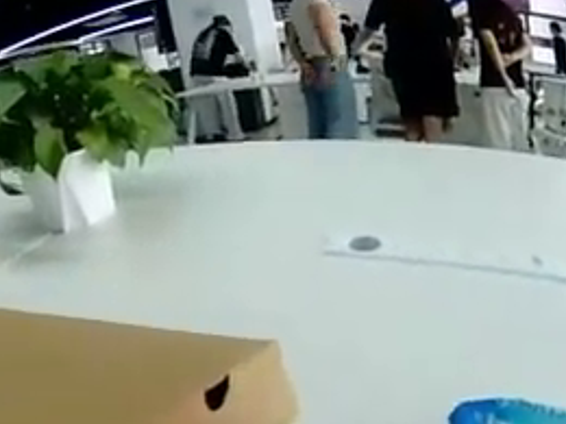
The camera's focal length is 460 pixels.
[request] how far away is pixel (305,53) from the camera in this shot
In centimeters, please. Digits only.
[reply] 287.1
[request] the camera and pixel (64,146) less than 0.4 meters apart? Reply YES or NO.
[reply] NO
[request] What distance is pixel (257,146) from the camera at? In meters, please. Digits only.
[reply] 1.118
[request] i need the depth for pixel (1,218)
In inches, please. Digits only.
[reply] 33.4
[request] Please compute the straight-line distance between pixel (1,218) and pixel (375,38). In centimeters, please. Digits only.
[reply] 258.7
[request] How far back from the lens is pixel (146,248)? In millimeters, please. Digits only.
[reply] 580
